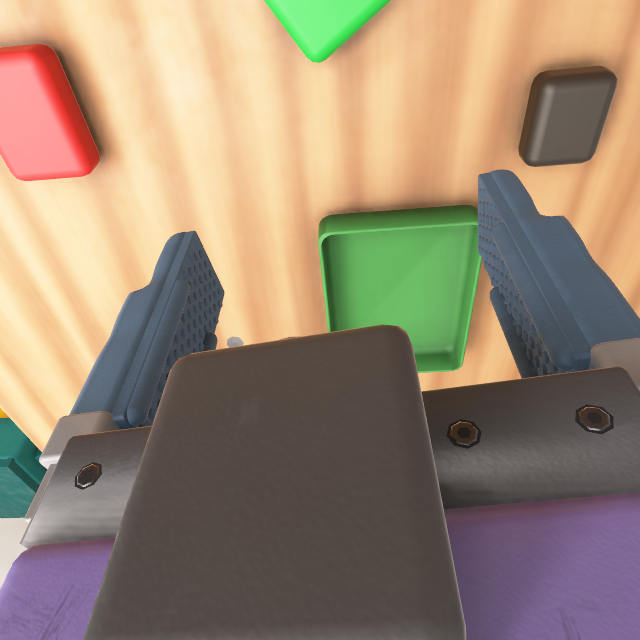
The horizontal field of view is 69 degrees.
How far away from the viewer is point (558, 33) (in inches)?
10.50

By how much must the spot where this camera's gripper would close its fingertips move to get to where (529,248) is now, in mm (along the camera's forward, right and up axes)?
(-47, 43, -10)

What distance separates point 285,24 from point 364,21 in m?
0.042

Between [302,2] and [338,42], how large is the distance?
26mm

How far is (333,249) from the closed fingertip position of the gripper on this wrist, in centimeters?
21.3

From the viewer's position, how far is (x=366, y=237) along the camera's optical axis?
1.178ft

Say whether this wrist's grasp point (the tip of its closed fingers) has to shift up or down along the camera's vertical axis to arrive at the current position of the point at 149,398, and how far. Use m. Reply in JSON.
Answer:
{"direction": "down", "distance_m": 0.045}

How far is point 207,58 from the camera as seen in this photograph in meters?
0.278

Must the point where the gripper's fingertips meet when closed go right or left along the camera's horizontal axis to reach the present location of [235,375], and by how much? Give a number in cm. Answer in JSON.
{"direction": "left", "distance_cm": 1.6}

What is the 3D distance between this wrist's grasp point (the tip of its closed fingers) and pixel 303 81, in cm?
17.8

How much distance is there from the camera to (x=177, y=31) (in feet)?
0.880

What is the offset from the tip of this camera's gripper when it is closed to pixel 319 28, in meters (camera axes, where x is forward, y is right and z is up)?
(0.087, -0.006, 0.126)

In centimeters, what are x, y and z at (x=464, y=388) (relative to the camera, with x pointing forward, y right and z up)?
(7.3, 2.3, -1.1)

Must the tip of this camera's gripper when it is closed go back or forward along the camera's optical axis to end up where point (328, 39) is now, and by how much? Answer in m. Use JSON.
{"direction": "forward", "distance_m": 0.090}

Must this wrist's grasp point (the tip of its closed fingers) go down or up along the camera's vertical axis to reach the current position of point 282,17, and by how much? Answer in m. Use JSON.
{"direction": "up", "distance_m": 0.130}

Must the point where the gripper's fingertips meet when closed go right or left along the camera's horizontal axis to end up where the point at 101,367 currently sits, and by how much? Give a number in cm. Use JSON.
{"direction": "left", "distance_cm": 5.9}

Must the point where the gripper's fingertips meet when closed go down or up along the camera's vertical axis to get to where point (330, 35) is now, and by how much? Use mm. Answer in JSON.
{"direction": "up", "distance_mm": 123}

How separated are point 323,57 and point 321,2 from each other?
0.026 m

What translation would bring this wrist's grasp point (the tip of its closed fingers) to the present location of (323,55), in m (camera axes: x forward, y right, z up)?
(0.096, -0.004, 0.117)

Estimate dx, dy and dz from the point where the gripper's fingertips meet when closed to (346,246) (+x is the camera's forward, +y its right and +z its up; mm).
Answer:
(209, 15, 31)
